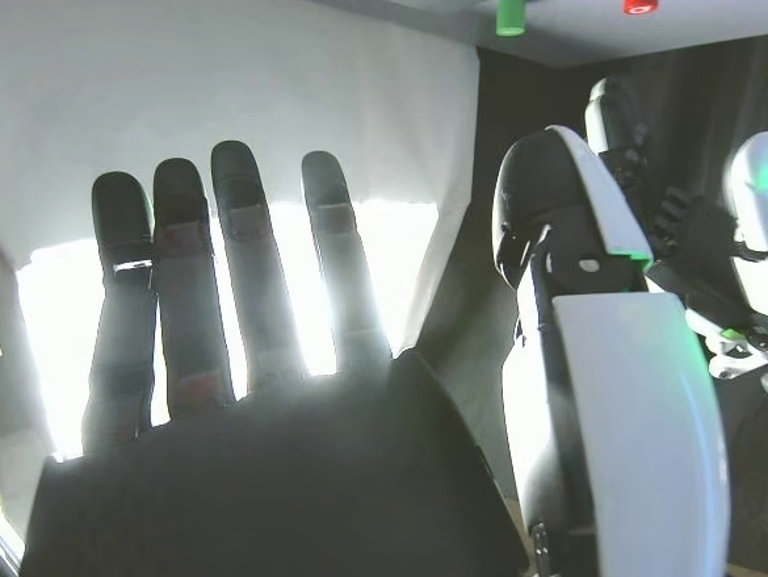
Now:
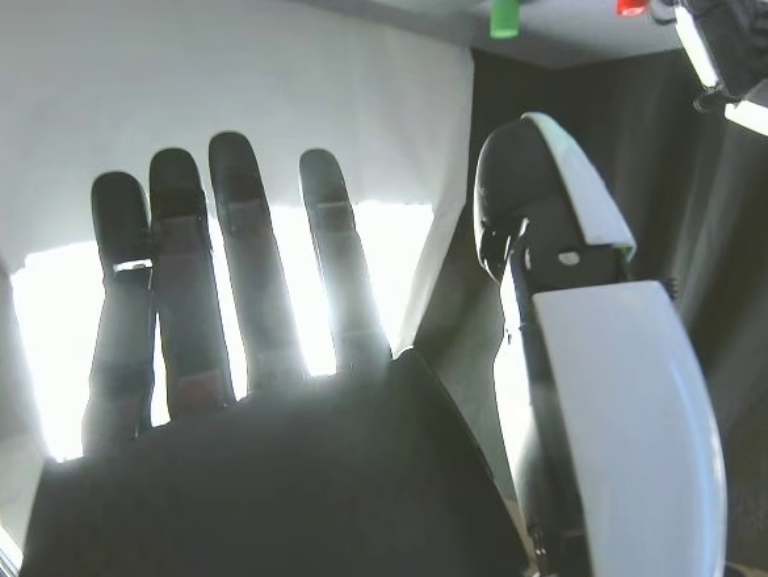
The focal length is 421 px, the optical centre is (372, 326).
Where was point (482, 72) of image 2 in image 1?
[488, 71]
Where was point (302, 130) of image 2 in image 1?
[306, 128]
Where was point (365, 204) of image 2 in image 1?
[368, 202]
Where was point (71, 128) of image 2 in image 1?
[76, 125]
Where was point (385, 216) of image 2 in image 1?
[388, 214]
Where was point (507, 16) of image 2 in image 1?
[513, 14]
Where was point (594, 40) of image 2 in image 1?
[600, 38]
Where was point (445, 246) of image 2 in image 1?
[450, 245]
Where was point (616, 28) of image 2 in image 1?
[623, 26]
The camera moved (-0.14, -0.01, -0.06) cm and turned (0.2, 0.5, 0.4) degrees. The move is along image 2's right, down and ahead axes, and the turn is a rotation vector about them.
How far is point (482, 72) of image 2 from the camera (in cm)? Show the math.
Same point in image 1: (488, 71)
Lens distortion: small
Without the rotation = (488, 71) rotated by (-0.2, -0.5, -0.4) degrees = (482, 73)
Shift in y = 73 - 72 = 1 px, too small to triangulate
Depth: about 75.6 cm
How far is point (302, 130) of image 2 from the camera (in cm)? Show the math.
Same point in image 1: (306, 128)
Lens distortion: small
Without the rotation = (306, 128) rotated by (-0.2, -0.5, -0.4) degrees = (301, 130)
Shift in x = 301 - 302 = -1 px, too small to triangulate
Depth: about 58.5 cm
